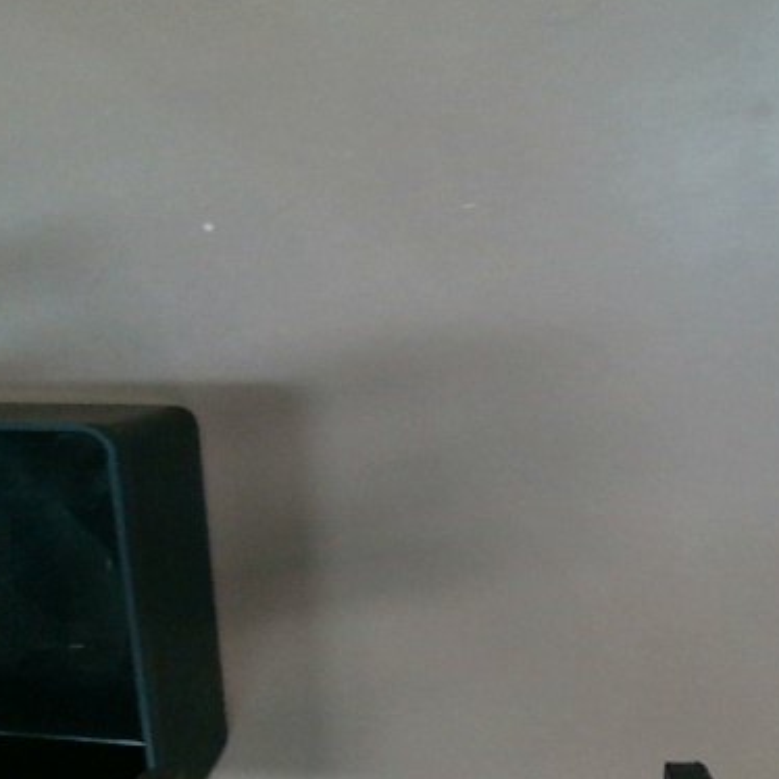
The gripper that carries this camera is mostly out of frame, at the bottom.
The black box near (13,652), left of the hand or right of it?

Left

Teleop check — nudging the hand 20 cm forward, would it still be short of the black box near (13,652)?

Yes

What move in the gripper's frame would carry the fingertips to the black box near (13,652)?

26.9 cm left, 7.9 cm down, 31.6 cm forward

